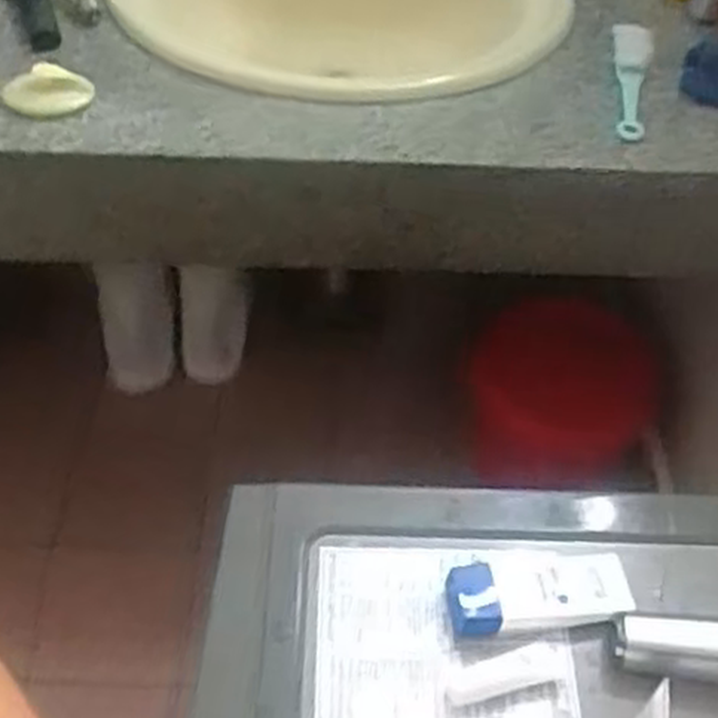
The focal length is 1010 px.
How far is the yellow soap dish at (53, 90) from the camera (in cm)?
98.2
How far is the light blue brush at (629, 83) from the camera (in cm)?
110.2
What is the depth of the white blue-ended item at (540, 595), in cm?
62.2
